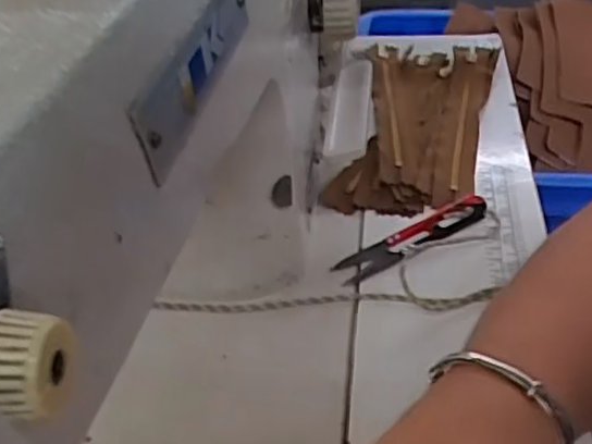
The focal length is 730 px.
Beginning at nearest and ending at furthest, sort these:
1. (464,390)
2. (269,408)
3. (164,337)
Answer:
(464,390) < (269,408) < (164,337)

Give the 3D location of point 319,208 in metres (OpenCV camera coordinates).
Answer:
(0.015, -0.009, 0.463)

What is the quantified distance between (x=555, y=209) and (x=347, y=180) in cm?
21.8

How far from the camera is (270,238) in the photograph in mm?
385

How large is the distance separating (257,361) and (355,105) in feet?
0.527

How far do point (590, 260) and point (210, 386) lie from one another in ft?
0.622

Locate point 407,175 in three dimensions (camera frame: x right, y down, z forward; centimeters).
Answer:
(7.2, -3.0, 46.8)

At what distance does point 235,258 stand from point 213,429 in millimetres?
89

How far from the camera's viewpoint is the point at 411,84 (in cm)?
57.3

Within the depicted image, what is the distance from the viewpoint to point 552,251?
1.111ft

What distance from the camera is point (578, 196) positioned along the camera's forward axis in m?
0.589

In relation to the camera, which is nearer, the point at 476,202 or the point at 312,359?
the point at 312,359

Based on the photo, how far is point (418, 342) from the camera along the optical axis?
0.380 meters

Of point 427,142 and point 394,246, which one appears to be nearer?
point 394,246

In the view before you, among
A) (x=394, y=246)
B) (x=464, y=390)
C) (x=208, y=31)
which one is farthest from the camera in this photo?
(x=394, y=246)

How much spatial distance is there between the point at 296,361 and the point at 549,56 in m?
0.440

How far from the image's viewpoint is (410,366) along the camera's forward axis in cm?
37.2

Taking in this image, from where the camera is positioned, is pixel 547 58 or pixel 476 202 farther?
pixel 547 58

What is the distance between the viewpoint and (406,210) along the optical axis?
1.495ft

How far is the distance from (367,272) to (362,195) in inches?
2.52

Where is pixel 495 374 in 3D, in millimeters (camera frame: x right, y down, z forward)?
(78, 60, 284)

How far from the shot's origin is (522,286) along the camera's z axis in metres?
0.324

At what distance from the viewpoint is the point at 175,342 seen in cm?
38.8
